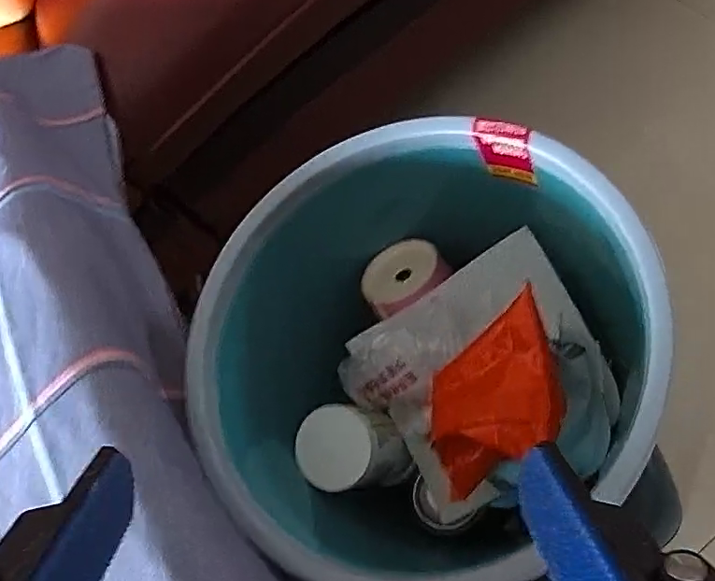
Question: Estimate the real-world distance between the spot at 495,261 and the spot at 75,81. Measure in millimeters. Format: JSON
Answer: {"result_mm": 403}

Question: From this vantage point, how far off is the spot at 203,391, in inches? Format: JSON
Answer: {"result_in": 11.0}

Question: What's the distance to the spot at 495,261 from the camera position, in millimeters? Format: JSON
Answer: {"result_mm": 329}

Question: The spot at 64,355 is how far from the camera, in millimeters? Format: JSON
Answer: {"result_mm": 245}

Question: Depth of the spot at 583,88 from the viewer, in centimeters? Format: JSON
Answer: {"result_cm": 75.6}

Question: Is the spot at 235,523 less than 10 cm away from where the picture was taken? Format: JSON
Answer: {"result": false}

